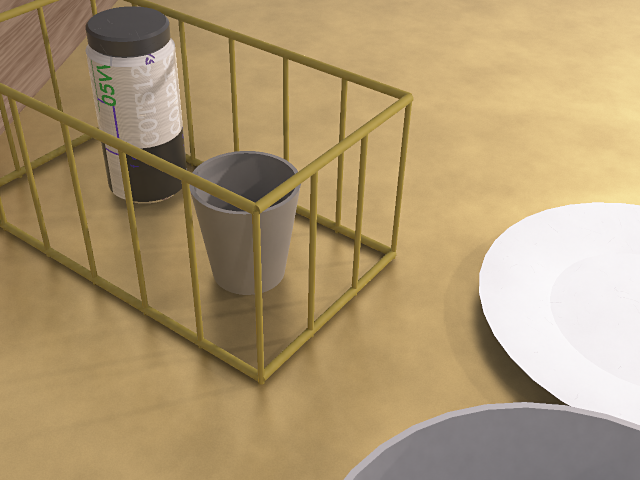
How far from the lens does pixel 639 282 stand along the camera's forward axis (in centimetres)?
58.0

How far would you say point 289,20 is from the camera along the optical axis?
36.96 inches

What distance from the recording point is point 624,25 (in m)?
0.95

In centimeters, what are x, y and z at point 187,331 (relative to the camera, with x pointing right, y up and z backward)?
(-8.7, -6.0, -52.6)

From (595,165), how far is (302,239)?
0.924 feet

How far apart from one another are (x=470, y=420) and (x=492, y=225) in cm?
31.5

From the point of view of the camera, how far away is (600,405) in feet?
1.57

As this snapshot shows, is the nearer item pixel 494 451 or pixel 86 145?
pixel 494 451

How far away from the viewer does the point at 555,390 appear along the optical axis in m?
0.48

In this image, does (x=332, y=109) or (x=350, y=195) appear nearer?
(x=350, y=195)

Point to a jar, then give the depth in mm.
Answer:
(137, 97), 583 mm

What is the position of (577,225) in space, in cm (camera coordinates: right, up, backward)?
(19.9, 1.1, -61.9)

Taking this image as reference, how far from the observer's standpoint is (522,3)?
99.6 cm

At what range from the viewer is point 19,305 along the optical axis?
55.2 centimetres

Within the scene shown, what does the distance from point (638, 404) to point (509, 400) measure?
7.6cm

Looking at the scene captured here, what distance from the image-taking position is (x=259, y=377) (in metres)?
0.50

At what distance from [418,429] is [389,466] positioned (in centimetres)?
2.0

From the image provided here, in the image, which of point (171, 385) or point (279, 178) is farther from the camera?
point (279, 178)
